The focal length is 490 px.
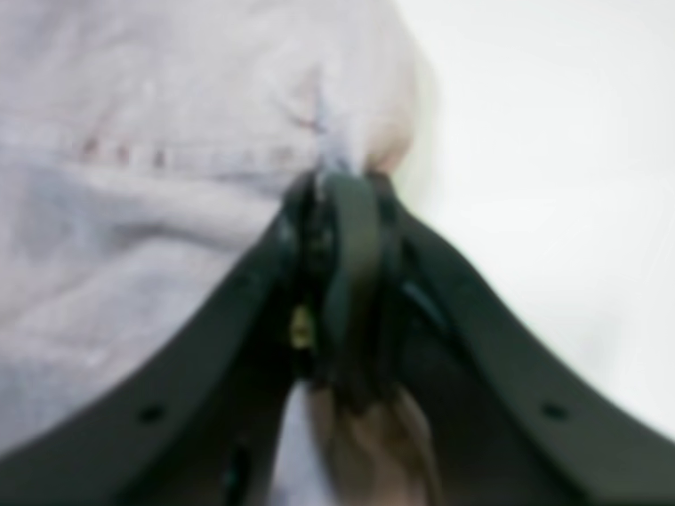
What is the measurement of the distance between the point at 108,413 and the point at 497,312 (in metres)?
0.06

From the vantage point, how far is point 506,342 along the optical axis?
69mm

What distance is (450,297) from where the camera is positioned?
0.08m

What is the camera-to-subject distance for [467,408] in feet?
0.23

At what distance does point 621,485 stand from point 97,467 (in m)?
0.05

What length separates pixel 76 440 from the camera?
54 mm

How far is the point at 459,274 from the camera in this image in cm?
8.4

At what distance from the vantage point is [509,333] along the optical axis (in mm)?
71

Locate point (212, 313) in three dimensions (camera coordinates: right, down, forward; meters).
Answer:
(-0.019, 0.009, 0.078)

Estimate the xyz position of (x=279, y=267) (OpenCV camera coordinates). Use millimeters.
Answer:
(-10, 3, 90)

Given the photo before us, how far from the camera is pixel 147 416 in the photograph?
0.06m

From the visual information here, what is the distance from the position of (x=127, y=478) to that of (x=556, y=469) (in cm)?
4.3

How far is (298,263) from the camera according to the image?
0.313 feet

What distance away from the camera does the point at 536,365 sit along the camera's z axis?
0.07 meters

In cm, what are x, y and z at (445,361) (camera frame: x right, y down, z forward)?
(1.7, 1.7, 7.6)
